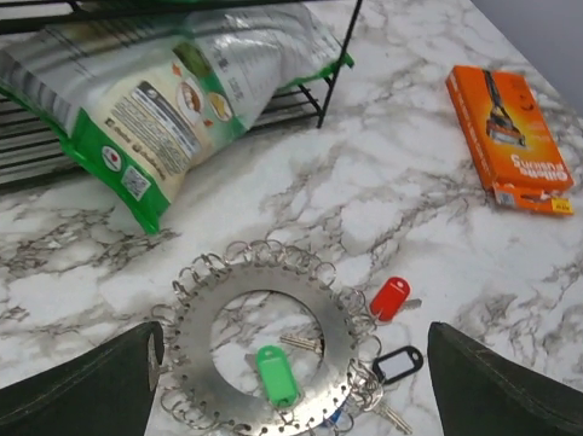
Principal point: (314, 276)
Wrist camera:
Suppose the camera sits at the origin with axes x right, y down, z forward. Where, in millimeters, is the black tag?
(71, 68, 377)

